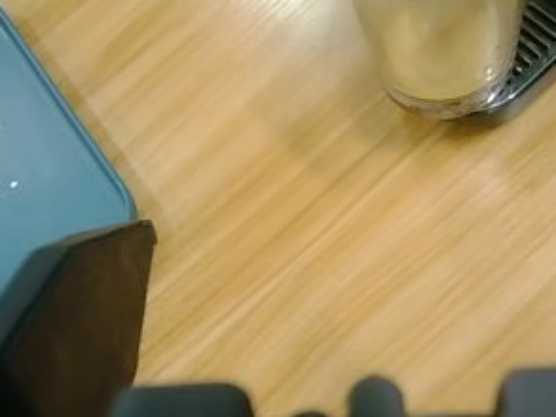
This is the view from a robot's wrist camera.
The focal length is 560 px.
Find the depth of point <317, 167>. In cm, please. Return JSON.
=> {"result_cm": 29.4}
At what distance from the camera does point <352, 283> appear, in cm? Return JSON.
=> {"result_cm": 26.5}
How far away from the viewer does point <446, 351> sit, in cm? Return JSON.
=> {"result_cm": 23.9}
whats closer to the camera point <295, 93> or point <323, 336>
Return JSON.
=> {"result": "point <323, 336>"}
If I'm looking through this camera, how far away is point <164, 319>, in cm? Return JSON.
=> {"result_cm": 28.8}
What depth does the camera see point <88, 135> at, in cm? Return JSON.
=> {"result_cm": 33.4}
